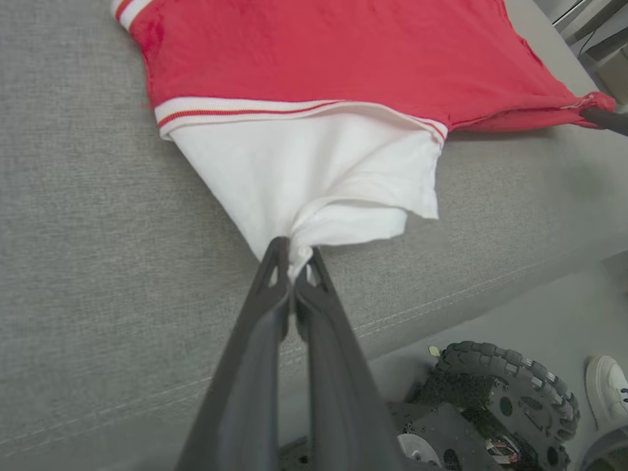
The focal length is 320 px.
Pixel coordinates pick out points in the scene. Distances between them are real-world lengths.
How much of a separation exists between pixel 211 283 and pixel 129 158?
7.7 centimetres

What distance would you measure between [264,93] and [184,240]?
101mm

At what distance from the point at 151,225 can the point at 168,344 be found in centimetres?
5.9

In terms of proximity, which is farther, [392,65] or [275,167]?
[392,65]

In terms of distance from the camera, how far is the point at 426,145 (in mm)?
176

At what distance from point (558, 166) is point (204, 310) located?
387mm

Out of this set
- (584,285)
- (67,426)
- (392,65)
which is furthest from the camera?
(584,285)

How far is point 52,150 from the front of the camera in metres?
0.136

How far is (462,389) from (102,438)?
54.9cm

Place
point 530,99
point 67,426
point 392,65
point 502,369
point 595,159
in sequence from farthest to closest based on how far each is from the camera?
point 502,369
point 595,159
point 530,99
point 392,65
point 67,426

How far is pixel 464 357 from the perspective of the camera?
55.0 cm

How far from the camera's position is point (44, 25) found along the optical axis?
0.145 metres

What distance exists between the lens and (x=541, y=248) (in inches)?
12.18

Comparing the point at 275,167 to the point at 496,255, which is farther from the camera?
the point at 496,255

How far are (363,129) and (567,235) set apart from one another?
0.916 feet

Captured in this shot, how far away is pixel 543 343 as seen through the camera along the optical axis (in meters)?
0.890

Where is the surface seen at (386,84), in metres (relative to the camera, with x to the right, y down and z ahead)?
(0.056, -0.117, 0.249)

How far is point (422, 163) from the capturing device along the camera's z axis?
0.557 ft

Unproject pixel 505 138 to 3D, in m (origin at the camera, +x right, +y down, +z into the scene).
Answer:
(0.181, -0.093, 0.317)

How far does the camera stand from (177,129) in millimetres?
150

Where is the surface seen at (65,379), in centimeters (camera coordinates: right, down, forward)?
(-10.6, 6.2, 12.5)

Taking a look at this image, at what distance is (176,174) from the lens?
16.2 cm

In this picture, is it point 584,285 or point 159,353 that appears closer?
point 159,353
